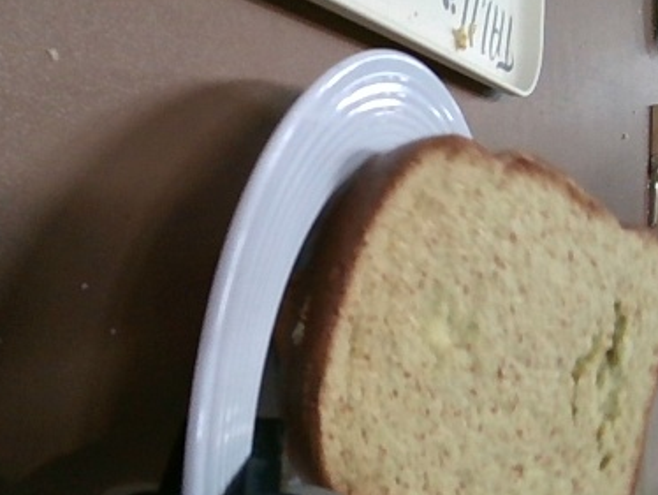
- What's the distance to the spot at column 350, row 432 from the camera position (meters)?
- About 0.161 meters from the camera.
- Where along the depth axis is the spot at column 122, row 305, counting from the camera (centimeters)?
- 15.6 centimeters from the camera.
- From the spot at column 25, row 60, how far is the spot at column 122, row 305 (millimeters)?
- About 58 millimeters apart.
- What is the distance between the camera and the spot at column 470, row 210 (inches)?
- Estimated at 7.1 inches.
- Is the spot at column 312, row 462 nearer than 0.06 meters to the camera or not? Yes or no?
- No
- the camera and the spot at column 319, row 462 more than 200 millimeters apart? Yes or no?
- No
